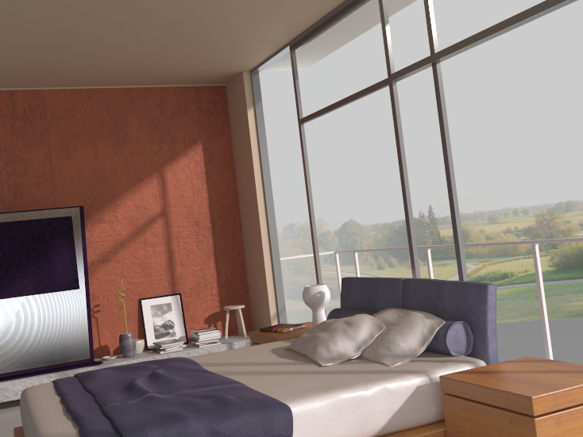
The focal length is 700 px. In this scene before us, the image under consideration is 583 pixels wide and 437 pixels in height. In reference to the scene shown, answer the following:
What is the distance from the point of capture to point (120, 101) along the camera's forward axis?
767cm

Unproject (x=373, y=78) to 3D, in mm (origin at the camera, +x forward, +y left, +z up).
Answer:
(24262, -2839, 4859)

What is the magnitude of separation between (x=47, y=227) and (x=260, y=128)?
2.44m

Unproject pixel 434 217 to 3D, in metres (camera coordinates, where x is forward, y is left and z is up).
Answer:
(23.77, -4.82, 0.03)

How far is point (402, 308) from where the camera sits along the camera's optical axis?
4557 mm

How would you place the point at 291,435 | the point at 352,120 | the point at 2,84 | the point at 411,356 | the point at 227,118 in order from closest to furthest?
the point at 291,435 < the point at 411,356 < the point at 2,84 < the point at 227,118 < the point at 352,120

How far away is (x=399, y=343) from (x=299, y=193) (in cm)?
2115

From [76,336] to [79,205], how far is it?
1416 millimetres

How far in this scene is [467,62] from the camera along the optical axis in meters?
23.4

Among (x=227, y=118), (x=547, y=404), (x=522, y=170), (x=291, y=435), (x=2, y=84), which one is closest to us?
(x=547, y=404)

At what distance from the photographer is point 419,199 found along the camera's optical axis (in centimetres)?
2388

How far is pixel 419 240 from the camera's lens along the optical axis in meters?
23.9

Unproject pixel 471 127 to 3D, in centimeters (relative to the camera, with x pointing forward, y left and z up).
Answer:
(2342, -597, 304)

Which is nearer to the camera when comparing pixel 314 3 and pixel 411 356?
pixel 411 356

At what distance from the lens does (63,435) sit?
3099 mm

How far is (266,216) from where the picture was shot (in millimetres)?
7651

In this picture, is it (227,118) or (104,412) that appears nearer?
(104,412)

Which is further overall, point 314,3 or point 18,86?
point 18,86

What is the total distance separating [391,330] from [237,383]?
0.95 m

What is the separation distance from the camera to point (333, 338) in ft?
13.7

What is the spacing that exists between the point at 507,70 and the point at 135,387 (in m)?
21.8

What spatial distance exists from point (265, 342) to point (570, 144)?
64.5ft

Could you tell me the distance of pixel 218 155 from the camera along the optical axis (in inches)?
318
